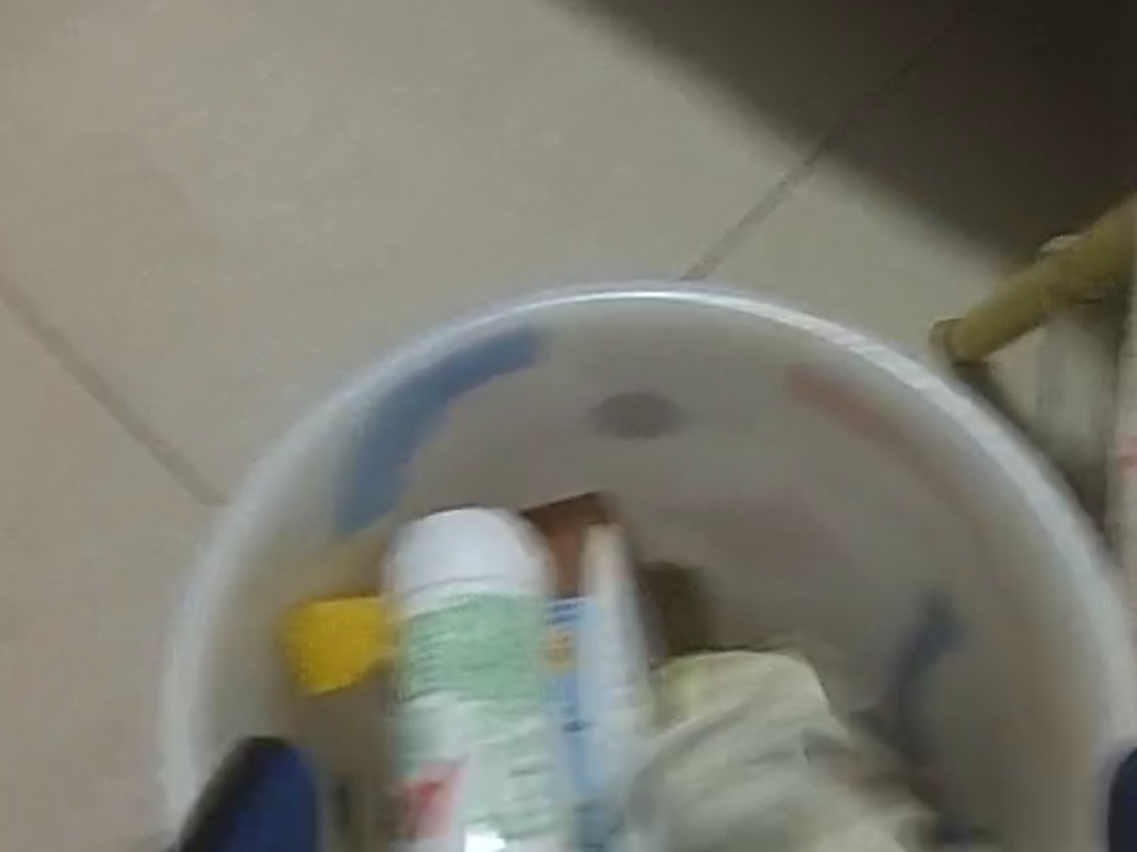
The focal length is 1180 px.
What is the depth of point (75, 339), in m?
0.546
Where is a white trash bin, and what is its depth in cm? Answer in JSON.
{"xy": [857, 520], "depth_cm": 28.3}
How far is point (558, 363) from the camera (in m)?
0.254
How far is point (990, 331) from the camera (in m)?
0.609
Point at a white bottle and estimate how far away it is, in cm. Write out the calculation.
Position in the image: (486, 805)
Edges: (400, 786), (562, 772)
Size in the image = √((562 - 400)² + (786 - 772)²) = 163 px
Physical size ≈ 3.2 cm
Distance from the camera = focal length × physical size / size in the image = 1180 × 3.2 / 163 = 23.2 cm
